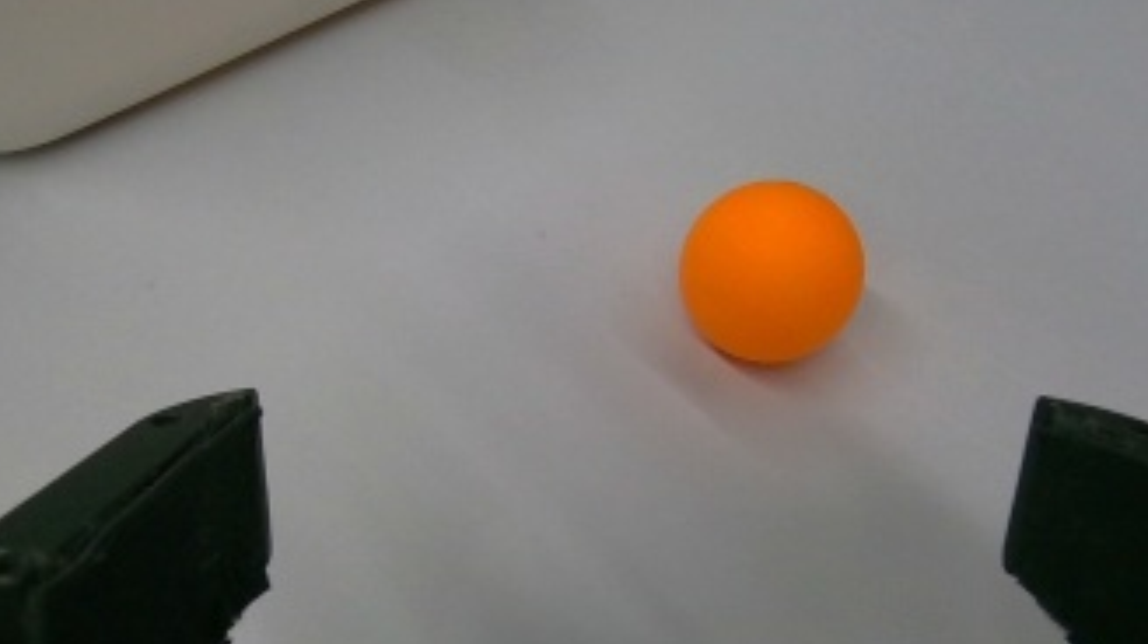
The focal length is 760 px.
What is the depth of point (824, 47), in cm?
25.5
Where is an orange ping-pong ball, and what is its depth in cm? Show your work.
Pixel: (775, 250)
Edge pixels: (680, 273), (862, 273)
Size in the image = 862 − 680 = 182 px
True size ≈ 3.8 cm
Depth = focal length × true size ÷ size in the image = 760 × 3.8 ÷ 182 = 15.9 cm
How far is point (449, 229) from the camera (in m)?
0.210
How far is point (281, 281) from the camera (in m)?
0.201
